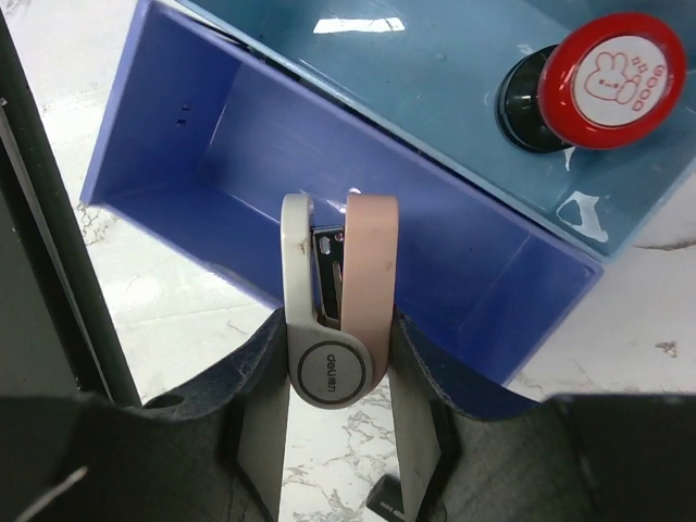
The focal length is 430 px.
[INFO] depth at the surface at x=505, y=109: 17.2 cm
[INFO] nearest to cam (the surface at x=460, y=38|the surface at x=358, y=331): the surface at x=358, y=331
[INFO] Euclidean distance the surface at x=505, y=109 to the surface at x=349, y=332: 11.3 cm
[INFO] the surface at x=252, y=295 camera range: 15.8 cm
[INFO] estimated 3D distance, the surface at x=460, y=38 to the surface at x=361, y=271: 12.6 cm
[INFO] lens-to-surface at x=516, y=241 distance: 20.5 cm
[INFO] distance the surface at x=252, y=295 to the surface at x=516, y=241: 12.8 cm
